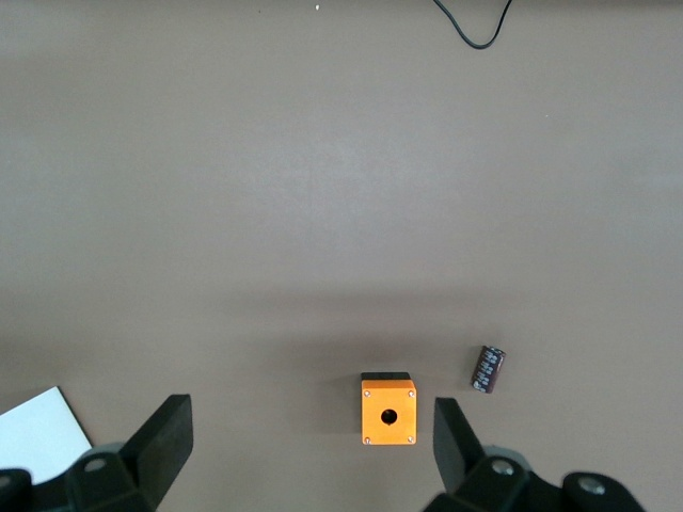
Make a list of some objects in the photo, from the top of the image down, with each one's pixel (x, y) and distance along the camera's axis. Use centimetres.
1. black cylindrical capacitor: [485, 376]; 58.1 cm
2. orange box: [388, 399]; 54.7 cm
3. white rectangular board: [42, 436]; 55.0 cm

